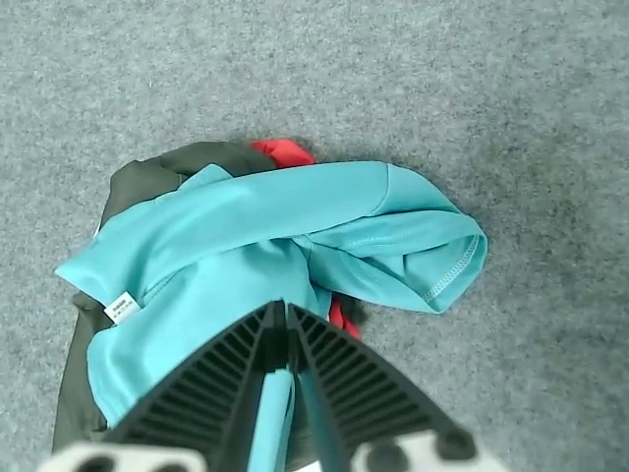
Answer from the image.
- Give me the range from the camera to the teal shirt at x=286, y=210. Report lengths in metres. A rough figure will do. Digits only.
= 0.25
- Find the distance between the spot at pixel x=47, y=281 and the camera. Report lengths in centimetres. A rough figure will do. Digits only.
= 33
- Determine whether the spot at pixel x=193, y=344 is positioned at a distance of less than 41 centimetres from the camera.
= Yes
